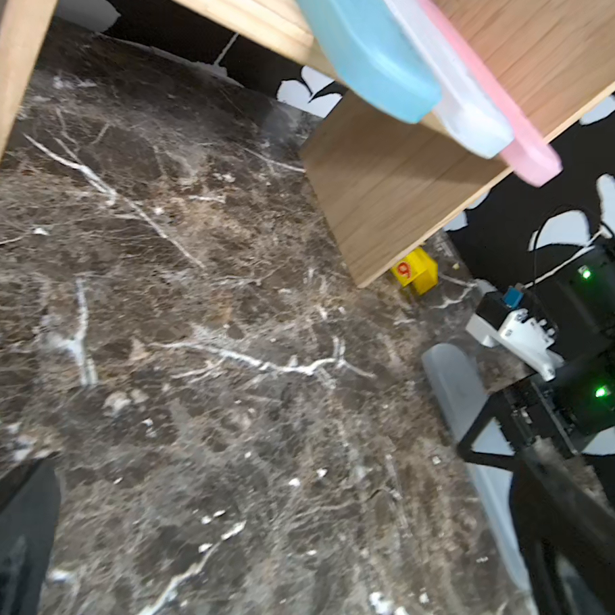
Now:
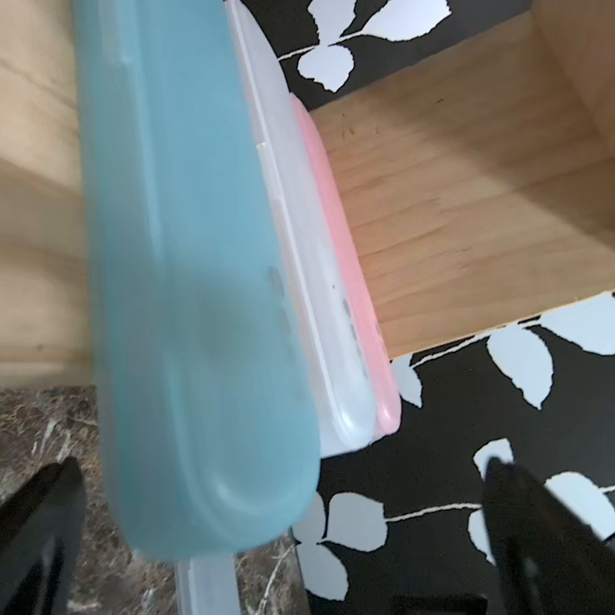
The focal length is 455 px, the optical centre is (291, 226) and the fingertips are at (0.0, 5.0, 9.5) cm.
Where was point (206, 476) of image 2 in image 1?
[369, 46]
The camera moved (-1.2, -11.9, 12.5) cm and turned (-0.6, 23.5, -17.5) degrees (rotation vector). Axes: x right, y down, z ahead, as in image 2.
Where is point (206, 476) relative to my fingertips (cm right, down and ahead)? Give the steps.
Match in image 1: (369, 46)
Lens distortion: small, but non-square pixels can throw off triangulation
Depth by eye: about 7.9 cm
Right of the camera: about -1.5 cm
Down from the camera: about 4.1 cm
From the fingertips = (right, down, depth) - fingertips = (-1.5, 4.1, 7.9) - (0.0, 5.0, 9.5) = (-1.5, -0.9, -1.6) cm
Would the fingertips close on that exact spot? maybe
